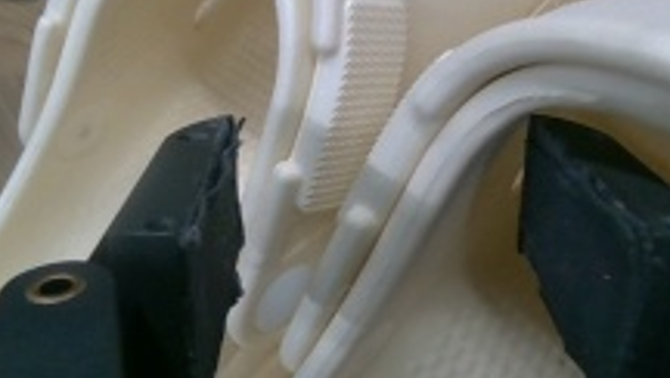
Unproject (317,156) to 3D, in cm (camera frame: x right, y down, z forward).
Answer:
(-0.3, -0.5, 11.0)

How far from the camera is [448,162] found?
0.090m

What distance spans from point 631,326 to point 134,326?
5.3cm

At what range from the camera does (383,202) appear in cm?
9.7

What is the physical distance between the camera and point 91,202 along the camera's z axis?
181 millimetres

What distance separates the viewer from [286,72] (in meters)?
0.108

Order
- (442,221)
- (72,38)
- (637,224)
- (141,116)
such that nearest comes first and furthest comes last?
(637,224), (442,221), (72,38), (141,116)

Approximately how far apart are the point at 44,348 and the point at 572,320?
60mm

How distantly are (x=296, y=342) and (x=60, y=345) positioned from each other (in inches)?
2.24

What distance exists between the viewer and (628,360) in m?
0.074

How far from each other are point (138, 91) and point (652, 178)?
0.133 m

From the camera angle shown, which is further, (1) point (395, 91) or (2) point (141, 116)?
(2) point (141, 116)

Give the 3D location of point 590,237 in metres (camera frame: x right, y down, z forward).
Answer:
(0.030, 0.005, 0.079)

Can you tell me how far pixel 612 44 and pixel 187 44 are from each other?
0.125 meters

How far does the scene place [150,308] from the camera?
74mm

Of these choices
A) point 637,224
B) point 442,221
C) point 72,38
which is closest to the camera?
point 637,224

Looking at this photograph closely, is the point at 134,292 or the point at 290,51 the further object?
the point at 290,51

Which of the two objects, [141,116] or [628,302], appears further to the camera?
[141,116]

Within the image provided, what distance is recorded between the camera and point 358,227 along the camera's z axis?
0.323ft

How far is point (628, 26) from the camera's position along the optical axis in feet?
0.249

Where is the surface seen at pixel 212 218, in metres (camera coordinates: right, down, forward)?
(-0.015, 0.003, 0.081)

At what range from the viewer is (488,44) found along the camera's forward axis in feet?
0.277
